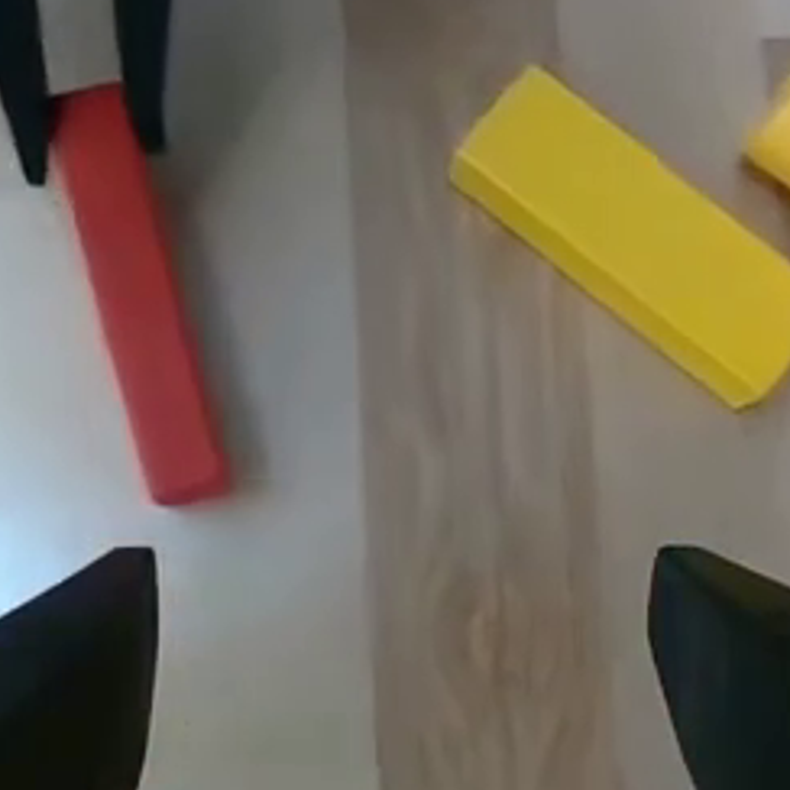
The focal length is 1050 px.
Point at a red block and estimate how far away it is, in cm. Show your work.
Pixel: (105, 160)
Edge pixels: (84, 93), (192, 500)
Span in pixels = sqrt((192 - 84)**2 + (500 - 93)**2) = 421 px
Actual span ~ 7.5 cm
Depth = focal length * actual span / span in pixels = 1050 * 7.5 / 421 = 18.7 cm
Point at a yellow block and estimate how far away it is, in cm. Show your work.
Pixel: (577, 189)
Edge pixels: (592, 297), (683, 183)
Span in pixels = sqrt((683 - 592)**2 + (297 - 183)**2) = 146 px
Actual span ~ 2.8 cm
Depth = focal length * actual span / span in pixels = 1050 * 2.8 / 146 = 20.1 cm
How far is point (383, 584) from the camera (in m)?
0.20
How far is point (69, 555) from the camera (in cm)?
20.2
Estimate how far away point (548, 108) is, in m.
0.20
